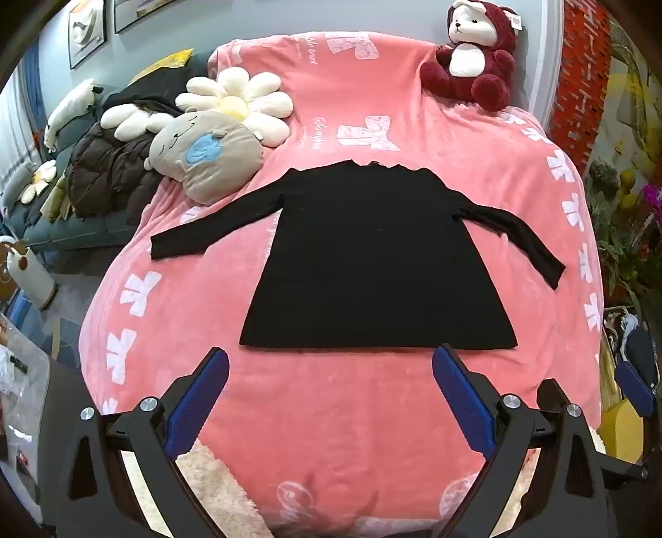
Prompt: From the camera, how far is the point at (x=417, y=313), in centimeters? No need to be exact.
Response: Around 36cm

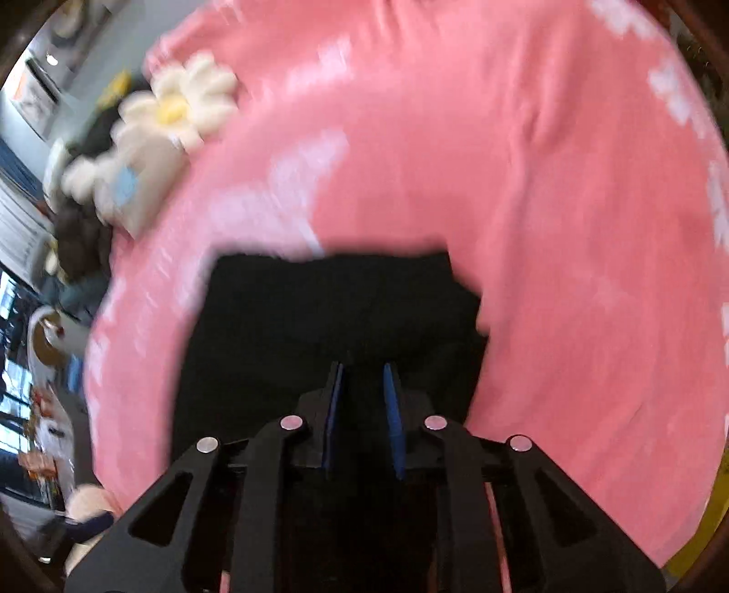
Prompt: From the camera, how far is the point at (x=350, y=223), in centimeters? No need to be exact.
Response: Around 22cm

